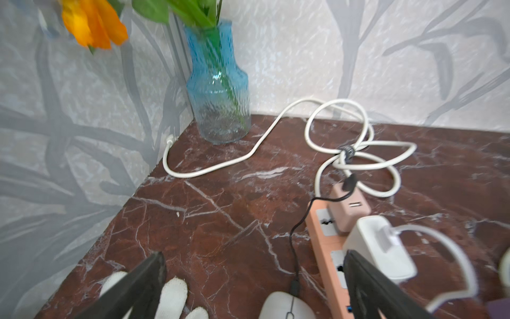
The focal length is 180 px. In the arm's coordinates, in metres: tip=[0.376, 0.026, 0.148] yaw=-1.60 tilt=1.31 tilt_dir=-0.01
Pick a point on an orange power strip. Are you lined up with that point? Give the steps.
Orange power strip: pixel (322, 249)
Where the gripper would land, going straight down: (259, 312)
Gap right in the image ≈ 0.070 m
Gap up in the image ≈ 0.047 m
Image right, in the arm's axes = (cos(yaw), sin(yaw)) = (cos(-1.60), sin(-1.60)) = (-0.029, -1.000)
Image up, in the arm's axes = (-sin(yaw), cos(yaw)) = (1.000, -0.029)
Move = gap right * image right + gap up * image up = 0.070 * (-0.029, -1.000) + 0.047 * (1.000, -0.029) = (0.045, -0.071) m
Goal = tip + move = (0.376, 0.026) + (0.045, -0.071) = (0.421, -0.045) m
Distance to move = sqrt(0.045^2 + (-0.071)^2) = 0.084 m
Lined up (within 0.02 m)? 0.084 >= 0.02, so no
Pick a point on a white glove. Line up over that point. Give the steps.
White glove: pixel (171, 298)
Where the gripper would land, going straight down: (259, 312)
Gap right in the image ≈ -0.097 m
Gap up in the image ≈ 0.014 m
Image right, in the arm's axes = (cos(yaw), sin(yaw)) = (cos(-1.60), sin(-1.60)) = (-0.029, -1.000)
Image up, in the arm's axes = (-sin(yaw), cos(yaw)) = (1.000, -0.029)
Move = gap right * image right + gap up * image up = -0.097 * (-0.029, -1.000) + 0.014 * (1.000, -0.029) = (0.017, 0.097) m
Goal = tip + move = (0.376, 0.026) + (0.017, 0.097) = (0.393, 0.123) m
Distance to move = sqrt(0.017^2 + 0.097^2) = 0.098 m
Lined up already (within 0.02 m)? 0.098 >= 0.02, so no
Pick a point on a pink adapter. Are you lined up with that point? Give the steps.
Pink adapter: pixel (348, 210)
Where the gripper would land, going straight down: (259, 312)
Gap right in the image ≈ 0.091 m
Gap up in the image ≈ 0.064 m
Image right, in the arm's axes = (cos(yaw), sin(yaw)) = (cos(-1.60), sin(-1.60)) = (-0.029, -1.000)
Image up, in the arm's axes = (-sin(yaw), cos(yaw)) = (1.000, -0.029)
Move = gap right * image right + gap up * image up = 0.091 * (-0.029, -1.000) + 0.064 * (1.000, -0.029) = (0.061, -0.093) m
Goal = tip + move = (0.376, 0.026) + (0.061, -0.093) = (0.437, -0.067) m
Distance to move = sqrt(0.061^2 + (-0.093)^2) = 0.111 m
Lined up (within 0.02 m)? 0.111 >= 0.02, so no
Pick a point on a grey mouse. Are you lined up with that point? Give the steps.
Grey mouse: pixel (287, 305)
Where the gripper would land, going straight down: (259, 312)
Gap right in the image ≈ 0.027 m
Gap up in the image ≈ 0.004 m
Image right, in the arm's axes = (cos(yaw), sin(yaw)) = (cos(-1.60), sin(-1.60)) = (-0.029, -1.000)
Image up, in the arm's axes = (-sin(yaw), cos(yaw)) = (1.000, -0.029)
Move = gap right * image right + gap up * image up = 0.027 * (-0.029, -1.000) + 0.004 * (1.000, -0.029) = (0.003, -0.027) m
Goal = tip + move = (0.376, 0.026) + (0.003, -0.027) = (0.379, -0.001) m
Distance to move = sqrt(0.003^2 + (-0.027)^2) = 0.027 m
Lined up (within 0.02 m)? 0.027 >= 0.02, so no
